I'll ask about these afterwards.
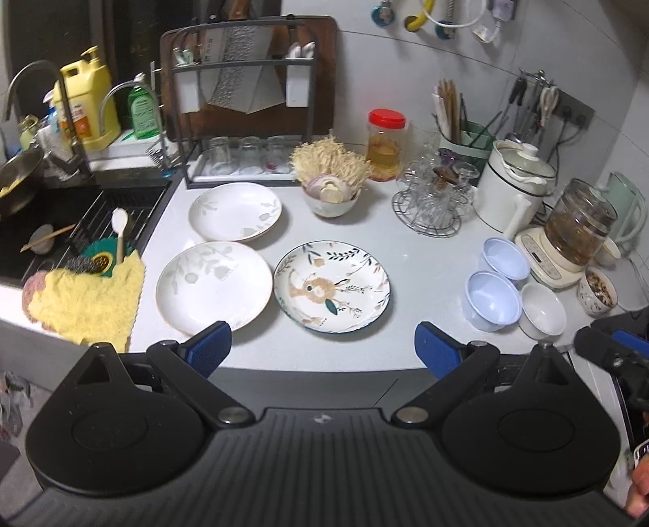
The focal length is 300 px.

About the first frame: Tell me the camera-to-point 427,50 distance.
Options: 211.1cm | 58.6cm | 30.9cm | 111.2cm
58.6cm
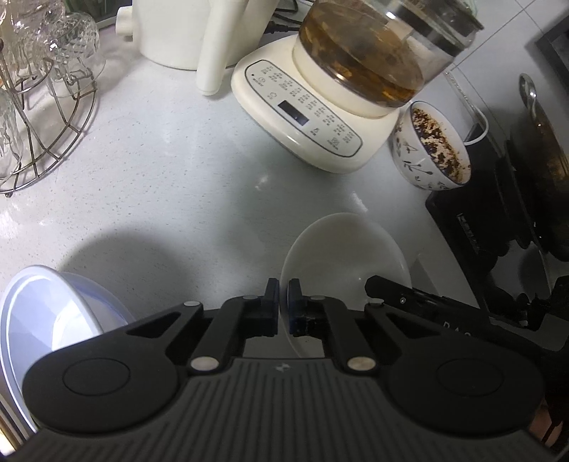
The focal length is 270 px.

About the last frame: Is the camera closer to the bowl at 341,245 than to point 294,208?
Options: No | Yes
Yes
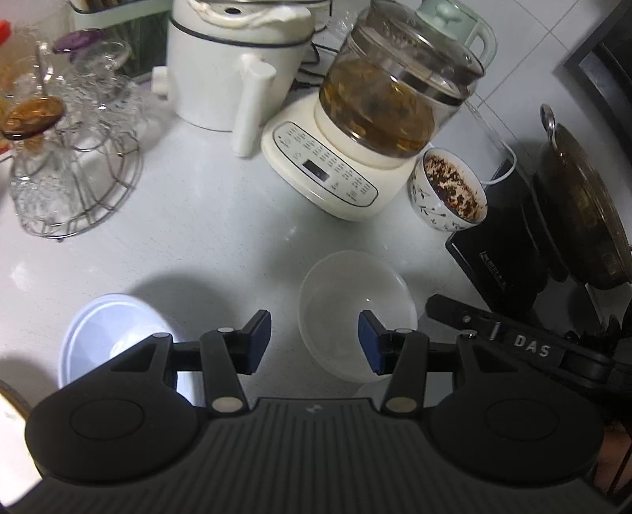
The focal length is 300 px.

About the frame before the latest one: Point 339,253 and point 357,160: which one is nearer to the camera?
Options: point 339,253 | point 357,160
point 339,253
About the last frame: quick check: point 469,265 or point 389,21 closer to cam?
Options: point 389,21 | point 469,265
point 389,21
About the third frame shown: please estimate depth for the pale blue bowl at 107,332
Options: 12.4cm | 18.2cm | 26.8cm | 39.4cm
18.2cm
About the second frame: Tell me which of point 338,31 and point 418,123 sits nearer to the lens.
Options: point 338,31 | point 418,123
point 338,31
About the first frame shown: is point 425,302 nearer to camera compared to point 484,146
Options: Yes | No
Yes
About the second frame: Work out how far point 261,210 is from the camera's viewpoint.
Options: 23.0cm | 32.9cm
23.0cm
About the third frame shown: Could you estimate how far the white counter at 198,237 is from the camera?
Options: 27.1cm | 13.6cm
27.1cm
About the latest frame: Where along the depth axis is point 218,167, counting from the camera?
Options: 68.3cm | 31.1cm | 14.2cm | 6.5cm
31.1cm
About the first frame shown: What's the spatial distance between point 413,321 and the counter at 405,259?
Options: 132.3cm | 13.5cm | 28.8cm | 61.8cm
13.5cm
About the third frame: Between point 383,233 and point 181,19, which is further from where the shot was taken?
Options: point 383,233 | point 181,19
point 383,233
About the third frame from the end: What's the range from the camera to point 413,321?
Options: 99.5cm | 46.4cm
46.4cm
